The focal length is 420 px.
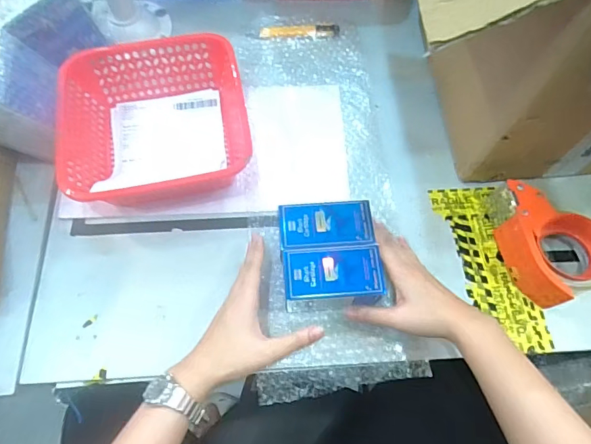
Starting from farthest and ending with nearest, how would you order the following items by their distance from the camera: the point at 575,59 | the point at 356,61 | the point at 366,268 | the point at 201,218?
the point at 356,61
the point at 201,218
the point at 366,268
the point at 575,59

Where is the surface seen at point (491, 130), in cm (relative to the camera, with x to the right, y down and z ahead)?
(22.1, -10.3, 47.8)

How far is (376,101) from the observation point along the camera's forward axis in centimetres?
62.1

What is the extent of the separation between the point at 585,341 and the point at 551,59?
320 millimetres

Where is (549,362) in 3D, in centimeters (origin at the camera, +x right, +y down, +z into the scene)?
(63.7, 35.2, 106.2)

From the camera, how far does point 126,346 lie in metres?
0.483

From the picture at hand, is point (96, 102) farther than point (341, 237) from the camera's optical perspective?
Yes

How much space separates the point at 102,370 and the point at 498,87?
0.533 meters

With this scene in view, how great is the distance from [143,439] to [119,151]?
382mm

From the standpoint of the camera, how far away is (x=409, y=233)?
0.536 metres

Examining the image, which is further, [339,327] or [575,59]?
[339,327]

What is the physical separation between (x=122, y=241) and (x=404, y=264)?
0.346 m

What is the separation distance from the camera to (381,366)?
0.469 meters

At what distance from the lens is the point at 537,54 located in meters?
0.386

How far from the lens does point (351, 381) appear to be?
1.525ft

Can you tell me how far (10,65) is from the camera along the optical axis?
19.79 inches

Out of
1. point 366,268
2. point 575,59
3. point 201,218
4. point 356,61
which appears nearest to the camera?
point 575,59

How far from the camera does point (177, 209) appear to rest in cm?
54.3

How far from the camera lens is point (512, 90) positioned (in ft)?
1.416

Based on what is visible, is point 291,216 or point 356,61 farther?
point 356,61

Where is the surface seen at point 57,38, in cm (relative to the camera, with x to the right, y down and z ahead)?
(-33.1, -25.4, 58.8)

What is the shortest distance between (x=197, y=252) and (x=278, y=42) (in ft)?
1.172

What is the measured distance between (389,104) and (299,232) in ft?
0.879
